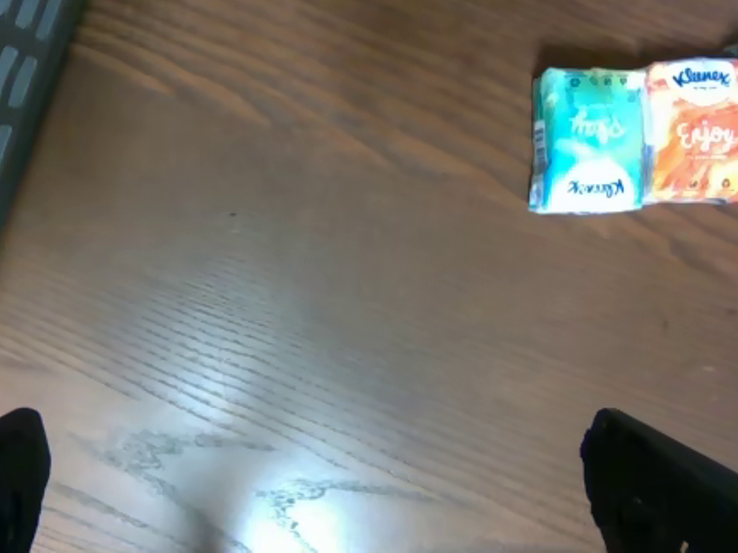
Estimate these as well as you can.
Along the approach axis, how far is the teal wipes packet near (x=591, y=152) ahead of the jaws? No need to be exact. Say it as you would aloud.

twenty-one centimetres

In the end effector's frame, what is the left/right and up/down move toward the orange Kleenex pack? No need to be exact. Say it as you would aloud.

twenty centimetres right, two centimetres up

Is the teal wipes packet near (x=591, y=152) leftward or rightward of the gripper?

right

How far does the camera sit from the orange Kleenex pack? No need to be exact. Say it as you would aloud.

twenty-eight centimetres

